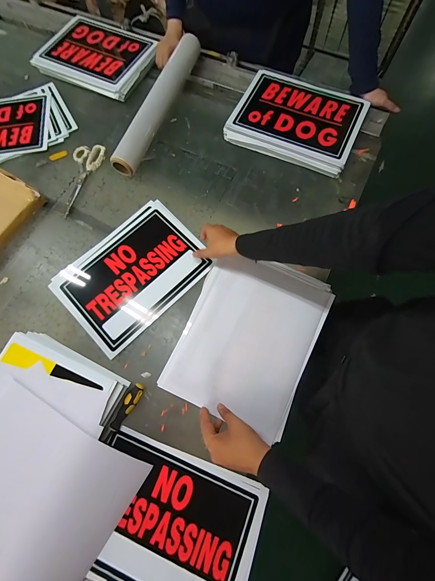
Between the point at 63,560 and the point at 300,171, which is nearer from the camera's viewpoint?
the point at 63,560

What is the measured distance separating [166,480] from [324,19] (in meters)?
2.790

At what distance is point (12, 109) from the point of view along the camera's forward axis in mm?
909

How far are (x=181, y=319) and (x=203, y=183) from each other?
0.408 metres

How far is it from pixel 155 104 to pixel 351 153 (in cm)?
60.1

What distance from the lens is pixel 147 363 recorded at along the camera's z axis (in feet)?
2.055

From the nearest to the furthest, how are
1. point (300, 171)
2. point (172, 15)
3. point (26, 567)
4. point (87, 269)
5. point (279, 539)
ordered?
point (26, 567) → point (87, 269) → point (300, 171) → point (172, 15) → point (279, 539)

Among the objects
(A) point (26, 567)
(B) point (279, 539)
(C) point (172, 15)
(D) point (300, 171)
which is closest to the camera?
(A) point (26, 567)

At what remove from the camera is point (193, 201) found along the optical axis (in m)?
0.767

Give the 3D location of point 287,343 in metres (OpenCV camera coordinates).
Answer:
(0.145, 0.108, 0.550)

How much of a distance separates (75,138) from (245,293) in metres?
0.767

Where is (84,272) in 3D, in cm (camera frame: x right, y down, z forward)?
(-34.7, -4.6, 69.4)

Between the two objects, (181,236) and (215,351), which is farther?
(181,236)

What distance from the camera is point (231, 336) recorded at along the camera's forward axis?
54.7cm

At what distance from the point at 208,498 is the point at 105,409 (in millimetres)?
271

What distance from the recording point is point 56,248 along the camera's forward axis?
2.382ft

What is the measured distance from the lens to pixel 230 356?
544mm

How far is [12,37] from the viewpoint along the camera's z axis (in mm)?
1026

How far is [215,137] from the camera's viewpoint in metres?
0.816

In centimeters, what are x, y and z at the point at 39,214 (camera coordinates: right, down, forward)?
(-50.9, -21.7, 76.4)

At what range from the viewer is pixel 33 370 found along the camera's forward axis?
0.552 m

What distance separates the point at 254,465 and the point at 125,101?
111.8cm
